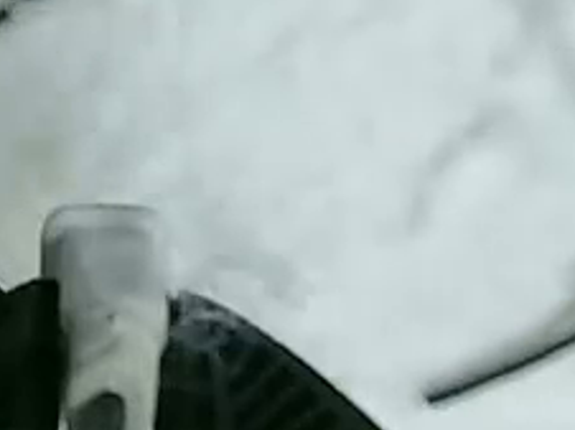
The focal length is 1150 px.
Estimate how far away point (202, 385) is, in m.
0.119
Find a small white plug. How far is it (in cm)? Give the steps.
Pixel: (100, 255)
Opposite edges: (64, 330), (164, 330)
Span in the image = 164 - 64 = 100 px
True span ≈ 1.1 cm
Distance from the camera = focal length * true span / span in the image = 1150 * 1.1 / 100 = 12.7 cm
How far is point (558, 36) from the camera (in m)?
0.270
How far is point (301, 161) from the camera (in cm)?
26.1
